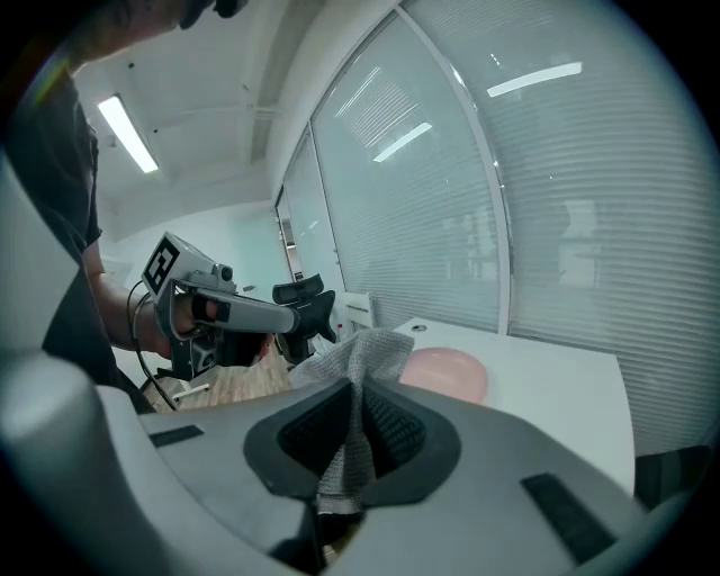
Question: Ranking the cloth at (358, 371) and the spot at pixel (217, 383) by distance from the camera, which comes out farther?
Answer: the spot at pixel (217, 383)

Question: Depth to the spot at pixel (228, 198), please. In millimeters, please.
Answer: about 2103 mm

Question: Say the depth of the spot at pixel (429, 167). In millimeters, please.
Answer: about 534 mm

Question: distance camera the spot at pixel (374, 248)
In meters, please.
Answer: about 0.917 m

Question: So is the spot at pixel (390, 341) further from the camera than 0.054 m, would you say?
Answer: yep

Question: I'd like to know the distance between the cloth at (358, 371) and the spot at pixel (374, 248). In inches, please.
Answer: about 34.0 in

